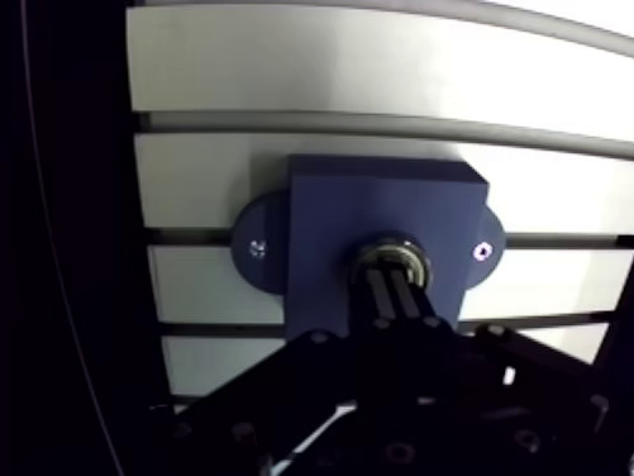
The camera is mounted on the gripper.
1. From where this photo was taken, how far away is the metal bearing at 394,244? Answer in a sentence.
The camera is 0.176 m from the metal bearing at 394,244.
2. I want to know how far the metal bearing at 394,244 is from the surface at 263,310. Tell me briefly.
roughly 0.077 m
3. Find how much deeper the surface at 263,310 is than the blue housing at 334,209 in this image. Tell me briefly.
by 0.048 m
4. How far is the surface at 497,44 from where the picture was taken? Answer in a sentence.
That's 0.174 m.
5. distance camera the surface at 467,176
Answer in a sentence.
It's 0.179 m away.
